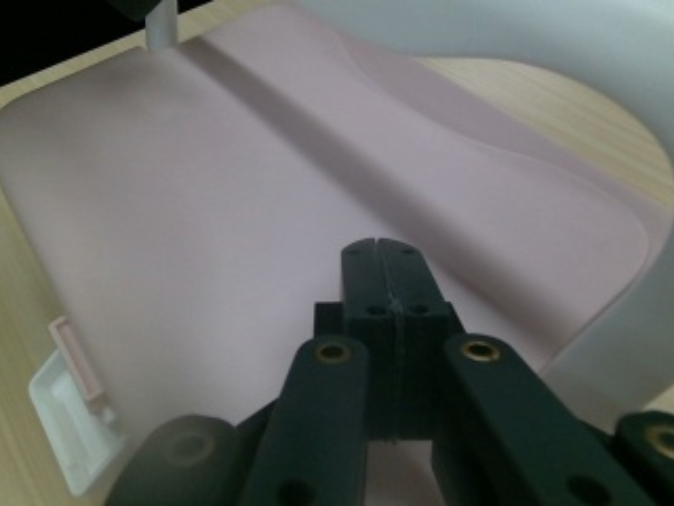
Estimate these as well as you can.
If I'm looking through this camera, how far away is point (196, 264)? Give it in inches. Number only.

4.0

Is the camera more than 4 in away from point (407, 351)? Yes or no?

No

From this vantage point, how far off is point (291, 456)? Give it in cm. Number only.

5.1

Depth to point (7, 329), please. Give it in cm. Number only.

28.2

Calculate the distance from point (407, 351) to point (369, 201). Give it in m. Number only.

0.051

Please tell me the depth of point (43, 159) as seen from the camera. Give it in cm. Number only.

13.7

